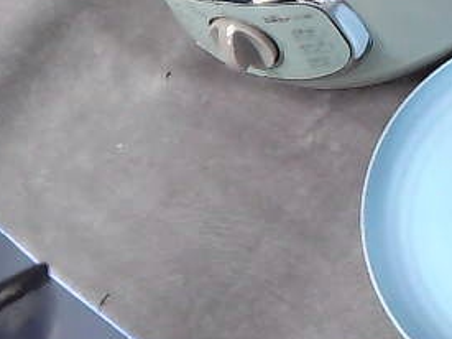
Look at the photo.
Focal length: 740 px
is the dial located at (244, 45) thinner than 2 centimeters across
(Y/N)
N

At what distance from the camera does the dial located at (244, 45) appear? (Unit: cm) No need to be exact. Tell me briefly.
Estimated at 38 centimeters.

